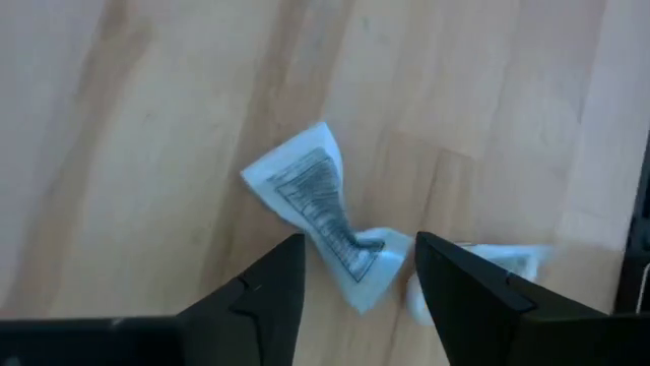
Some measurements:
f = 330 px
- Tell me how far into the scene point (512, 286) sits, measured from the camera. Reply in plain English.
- From the lens, point (512, 286) is about 6.8 centimeters away.
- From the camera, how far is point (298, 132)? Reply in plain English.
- The camera is separated from point (298, 132) by 11.5 centimeters.
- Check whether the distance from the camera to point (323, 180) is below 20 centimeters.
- Yes.
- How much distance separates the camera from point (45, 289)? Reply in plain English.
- The estimated depth of point (45, 289) from the camera is 9.3 centimeters.
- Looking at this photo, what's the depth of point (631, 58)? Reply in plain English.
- From where the picture was taken, point (631, 58) is about 16.3 centimeters away.
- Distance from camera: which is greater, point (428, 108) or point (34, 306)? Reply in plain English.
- Of point (428, 108) and point (34, 306), the more remote from the camera is point (428, 108).
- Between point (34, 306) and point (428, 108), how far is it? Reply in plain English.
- The straight-line distance between point (428, 108) and point (34, 306) is 14.4 centimeters.
